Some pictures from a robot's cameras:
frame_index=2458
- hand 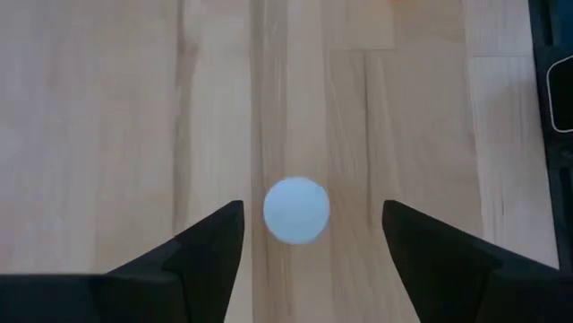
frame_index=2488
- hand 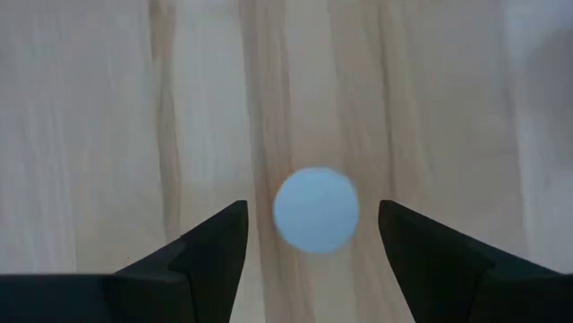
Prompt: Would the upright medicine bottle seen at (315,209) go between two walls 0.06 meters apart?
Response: Yes

